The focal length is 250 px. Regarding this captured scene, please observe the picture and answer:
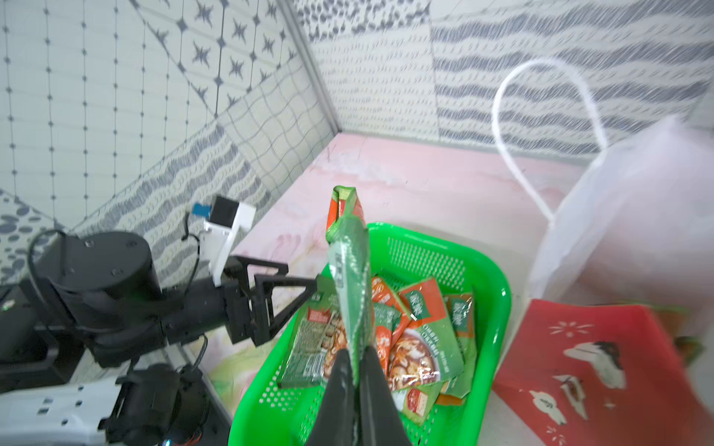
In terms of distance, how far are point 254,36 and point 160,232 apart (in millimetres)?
515

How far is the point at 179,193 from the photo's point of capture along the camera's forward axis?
1.977 ft

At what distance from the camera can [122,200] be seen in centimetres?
52.5

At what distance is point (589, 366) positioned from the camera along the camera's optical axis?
0.604 feet

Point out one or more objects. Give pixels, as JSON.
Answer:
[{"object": "packet", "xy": [349, 263]}]

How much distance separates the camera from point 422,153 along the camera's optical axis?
2.218 ft

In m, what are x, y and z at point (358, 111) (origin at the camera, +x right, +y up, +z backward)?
(0.016, 0.322, -0.811)

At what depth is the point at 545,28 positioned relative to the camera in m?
0.415

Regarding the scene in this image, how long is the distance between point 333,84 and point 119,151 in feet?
1.865

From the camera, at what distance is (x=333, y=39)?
0.677 metres

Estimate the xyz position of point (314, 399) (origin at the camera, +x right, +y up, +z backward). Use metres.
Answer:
(-0.063, -0.270, -0.398)

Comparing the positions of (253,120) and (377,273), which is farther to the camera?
(253,120)

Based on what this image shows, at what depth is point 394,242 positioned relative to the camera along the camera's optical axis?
0.439m

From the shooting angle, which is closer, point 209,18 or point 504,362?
point 504,362

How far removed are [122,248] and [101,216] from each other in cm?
44.0

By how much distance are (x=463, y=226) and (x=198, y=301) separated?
0.456 metres

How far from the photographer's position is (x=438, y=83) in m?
0.590

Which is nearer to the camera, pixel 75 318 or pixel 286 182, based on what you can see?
pixel 75 318
